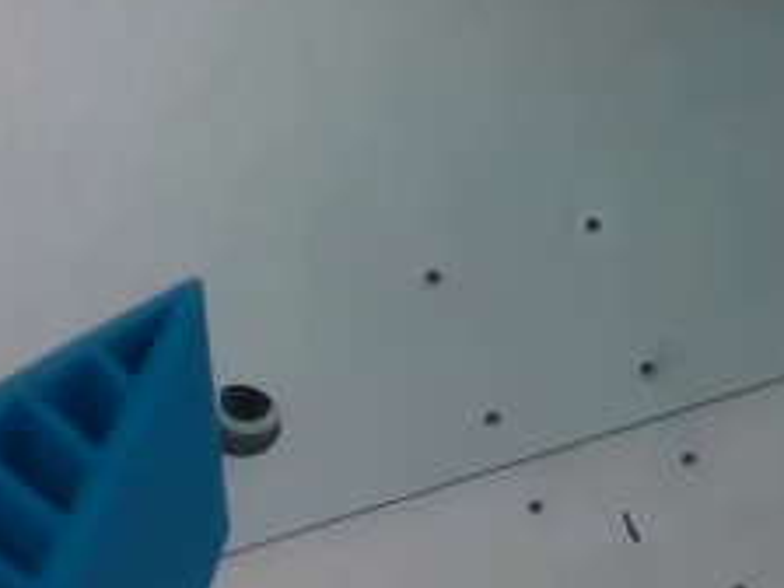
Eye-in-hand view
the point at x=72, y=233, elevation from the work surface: 0.0 centimetres.
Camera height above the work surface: 41.3 centimetres.
